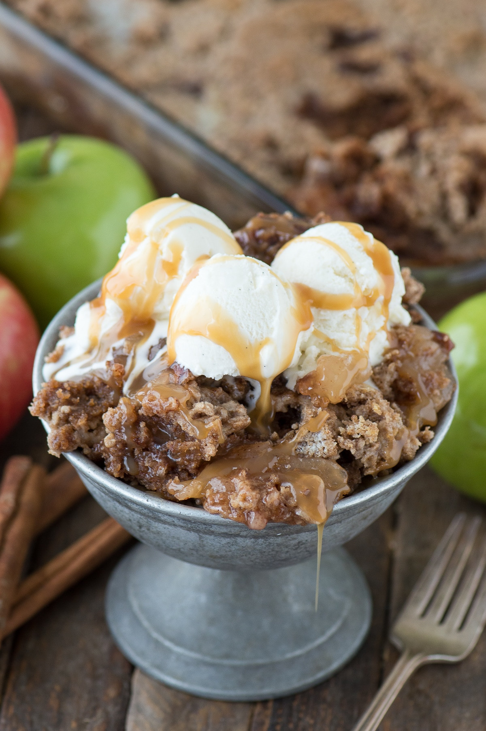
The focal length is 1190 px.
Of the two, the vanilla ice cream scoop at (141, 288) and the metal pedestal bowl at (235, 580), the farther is the metal pedestal bowl.
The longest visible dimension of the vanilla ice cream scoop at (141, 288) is 5.2cm.
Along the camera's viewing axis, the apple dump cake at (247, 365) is 26.8cm out.
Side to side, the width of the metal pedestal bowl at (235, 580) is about 11.2cm.
